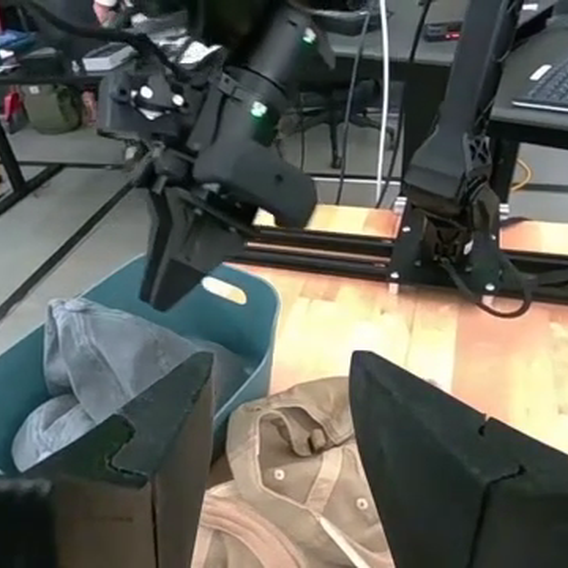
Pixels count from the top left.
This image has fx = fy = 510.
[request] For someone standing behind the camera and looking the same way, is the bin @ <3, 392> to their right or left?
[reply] left
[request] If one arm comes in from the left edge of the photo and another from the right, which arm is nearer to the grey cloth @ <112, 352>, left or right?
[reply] left
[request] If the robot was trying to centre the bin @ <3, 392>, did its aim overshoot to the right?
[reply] yes
